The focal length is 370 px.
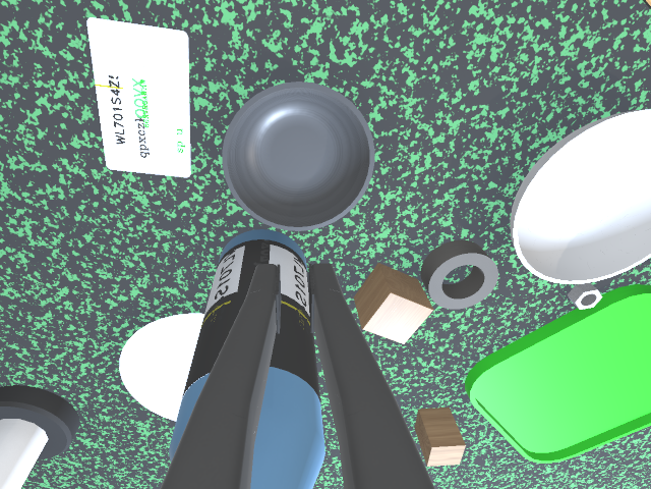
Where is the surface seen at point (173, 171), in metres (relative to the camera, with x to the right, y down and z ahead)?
(-0.101, -0.048, 0.240)

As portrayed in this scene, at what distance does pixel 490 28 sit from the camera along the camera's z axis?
0.720 ft

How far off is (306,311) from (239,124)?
0.116 metres

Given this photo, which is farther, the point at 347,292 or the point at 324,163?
the point at 347,292

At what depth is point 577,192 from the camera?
0.907ft

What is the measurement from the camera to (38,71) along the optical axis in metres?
0.203

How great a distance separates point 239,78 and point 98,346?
256 millimetres

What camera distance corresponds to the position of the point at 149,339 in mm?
296

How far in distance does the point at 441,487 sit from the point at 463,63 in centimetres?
49.1

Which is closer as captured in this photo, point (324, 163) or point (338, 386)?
point (338, 386)

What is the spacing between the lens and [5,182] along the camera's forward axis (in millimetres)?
232

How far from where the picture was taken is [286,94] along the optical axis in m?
0.211

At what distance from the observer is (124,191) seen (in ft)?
0.800

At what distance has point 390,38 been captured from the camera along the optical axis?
0.216 metres

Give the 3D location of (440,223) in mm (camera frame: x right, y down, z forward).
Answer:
(85, -16, 283)

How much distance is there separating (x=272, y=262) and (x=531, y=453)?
41.4 centimetres

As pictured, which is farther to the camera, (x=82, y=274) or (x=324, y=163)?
(x=82, y=274)
